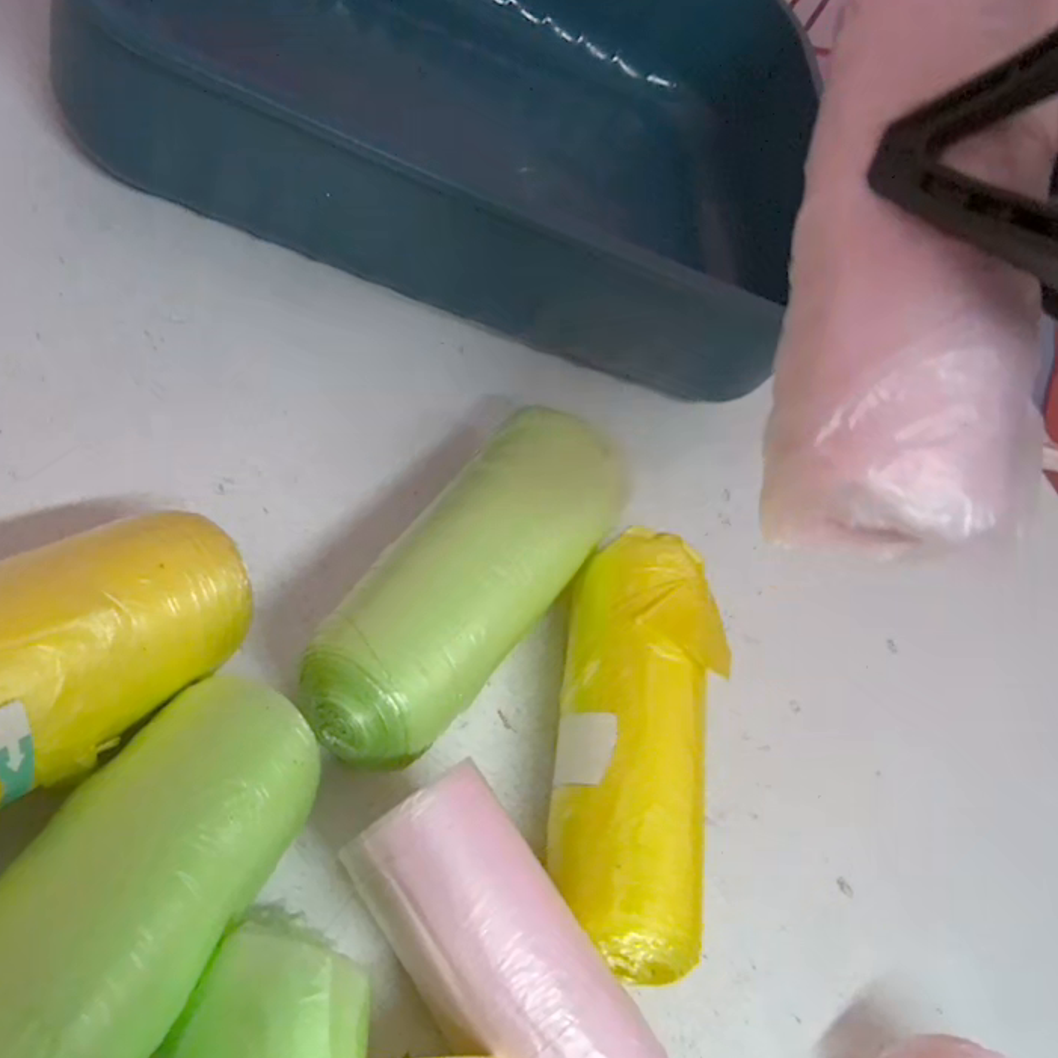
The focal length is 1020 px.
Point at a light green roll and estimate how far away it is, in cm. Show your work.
Location: (470, 578)
Opposite edges: (401, 537), (520, 640)
Size in pixels = sqrt((520 - 401)**2 + (640 - 537)**2) = 157 px
Real size ~ 4.9 cm
Depth = focal length * real size / size in pixels = 1020 * 4.9 / 157 = 31.8 cm
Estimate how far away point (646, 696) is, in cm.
33.2
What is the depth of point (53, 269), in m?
0.35
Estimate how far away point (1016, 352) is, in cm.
24.0
